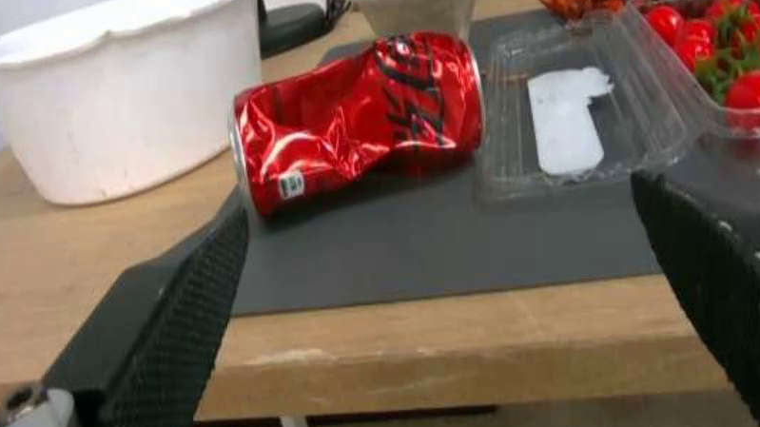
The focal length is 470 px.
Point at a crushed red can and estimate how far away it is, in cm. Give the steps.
Position in the image: (397, 107)
Endpoints: (233, 151), (479, 85)
Span in pixels = √((479 - 233)² + (151 - 85)²) = 255 px
Physical span ≈ 13.5 cm
Depth = focal length × physical span / span in pixels = 470 × 13.5 / 255 = 24.9 cm
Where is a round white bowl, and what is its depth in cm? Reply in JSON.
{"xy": [108, 95], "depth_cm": 30.5}
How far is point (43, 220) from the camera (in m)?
0.338
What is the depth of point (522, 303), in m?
0.185
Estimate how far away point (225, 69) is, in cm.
35.7
